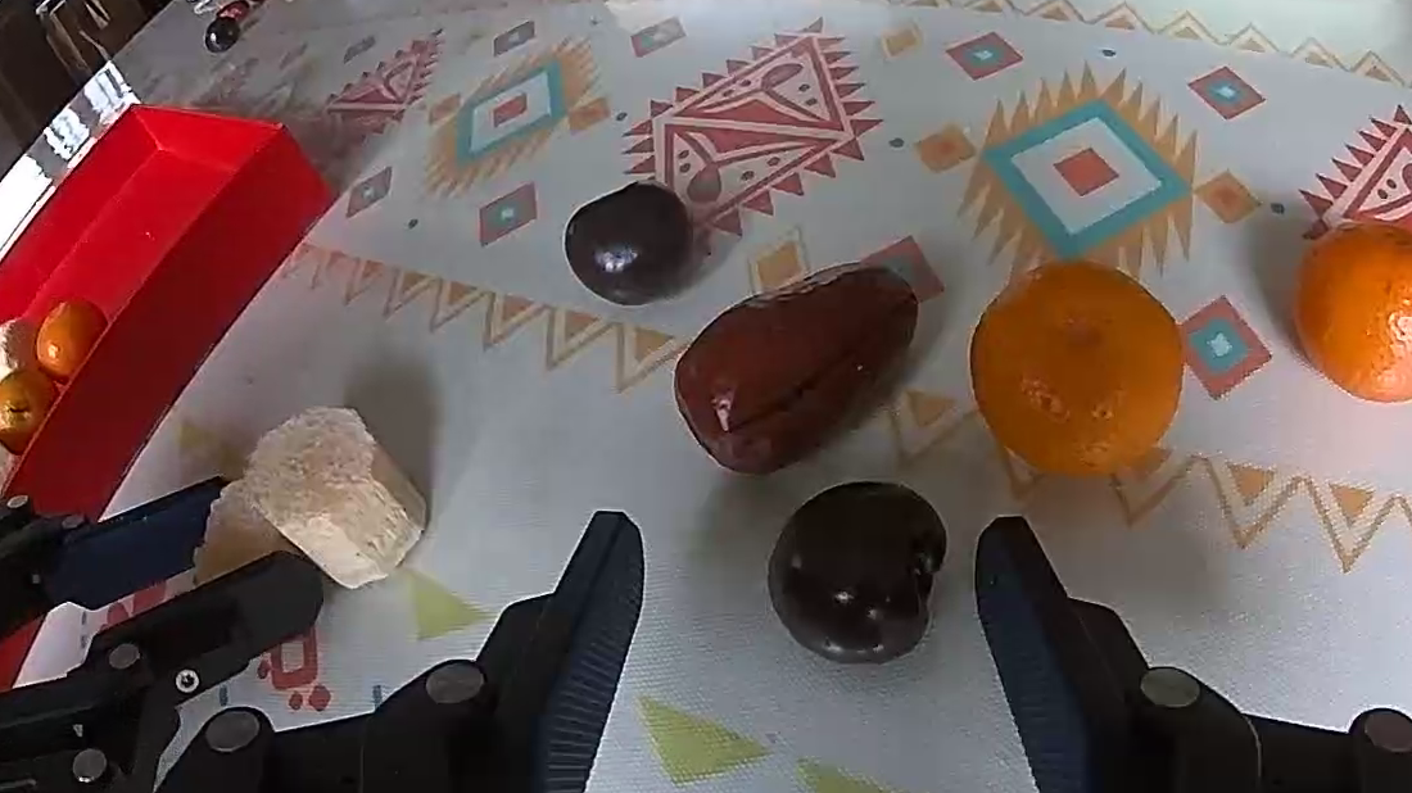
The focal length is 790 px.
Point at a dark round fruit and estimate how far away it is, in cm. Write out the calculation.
Position in the image: (856, 569)
Endpoints: (773, 550), (933, 589)
Apparent size = √((933 - 773)² + (589 - 550)²) = 165 px
True size ≈ 2.5 cm
Depth = focal length × true size / apparent size = 790 × 2.5 / 165 = 12.0 cm
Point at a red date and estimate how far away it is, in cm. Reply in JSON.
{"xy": [792, 367], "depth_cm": 12.6}
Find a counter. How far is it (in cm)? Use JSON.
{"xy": [1267, 637], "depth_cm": 10.6}
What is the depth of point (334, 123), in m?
0.276
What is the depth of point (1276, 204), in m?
0.160
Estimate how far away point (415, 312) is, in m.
0.193
